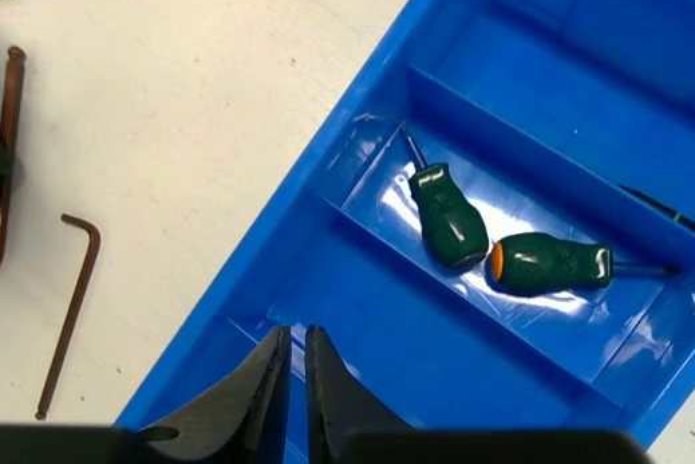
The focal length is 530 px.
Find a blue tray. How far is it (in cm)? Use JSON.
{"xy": [568, 77], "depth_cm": 30.6}
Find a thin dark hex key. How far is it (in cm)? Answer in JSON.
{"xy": [68, 219], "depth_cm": 37.6}
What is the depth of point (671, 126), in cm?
29.2
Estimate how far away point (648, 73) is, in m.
0.28
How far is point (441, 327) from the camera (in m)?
0.31
